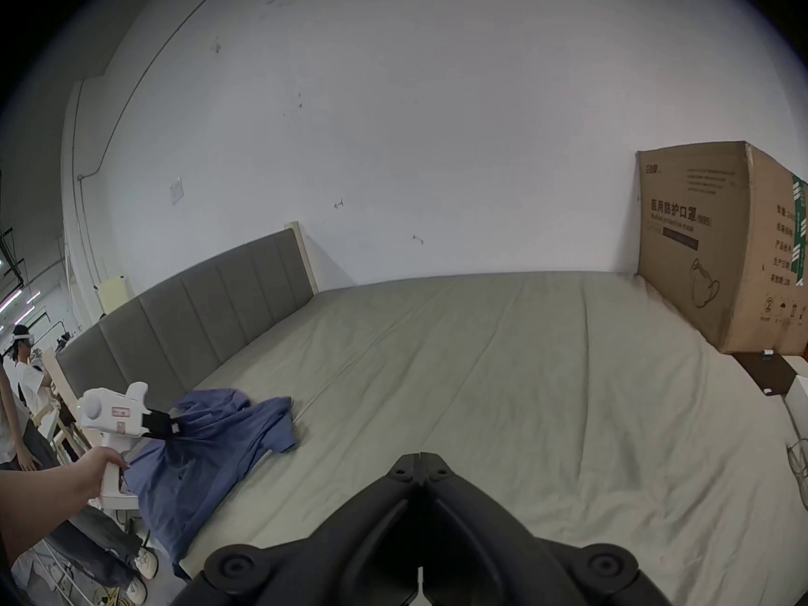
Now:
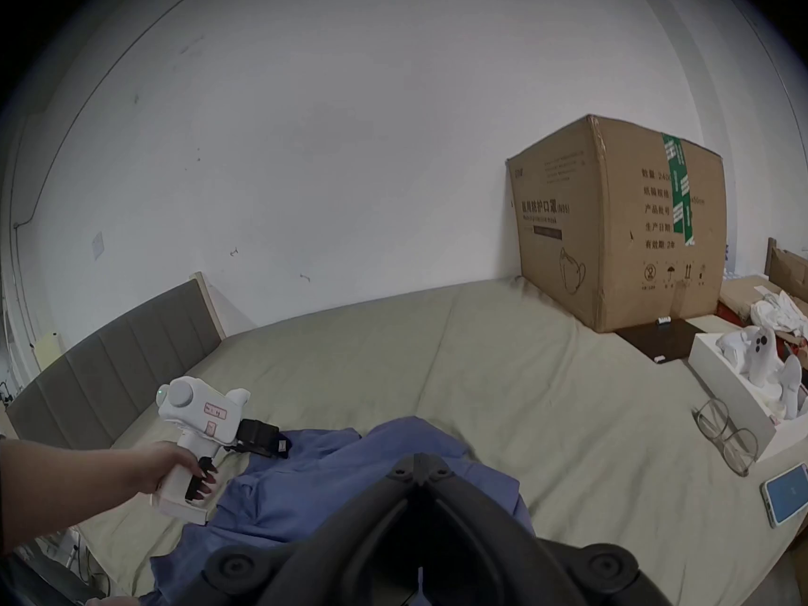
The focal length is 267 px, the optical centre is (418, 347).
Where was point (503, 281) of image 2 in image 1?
[623, 277]
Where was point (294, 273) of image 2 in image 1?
[406, 234]
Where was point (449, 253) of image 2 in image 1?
[573, 237]
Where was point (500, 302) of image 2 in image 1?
[628, 299]
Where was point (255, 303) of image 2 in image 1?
[356, 260]
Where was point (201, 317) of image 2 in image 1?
[294, 269]
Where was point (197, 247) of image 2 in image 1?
[295, 197]
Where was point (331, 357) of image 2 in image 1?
[466, 331]
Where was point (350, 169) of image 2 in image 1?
[478, 133]
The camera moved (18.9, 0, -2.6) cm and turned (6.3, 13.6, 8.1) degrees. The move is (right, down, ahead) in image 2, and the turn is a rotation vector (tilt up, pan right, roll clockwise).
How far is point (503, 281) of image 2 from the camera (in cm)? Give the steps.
Match in image 1: (623, 277)
Lens distortion: too large to triangulate
Depth ≈ 101.6 cm
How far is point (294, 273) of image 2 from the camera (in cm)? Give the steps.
Match in image 1: (406, 234)
Lens distortion: too large to triangulate
Depth ≈ 108.1 cm
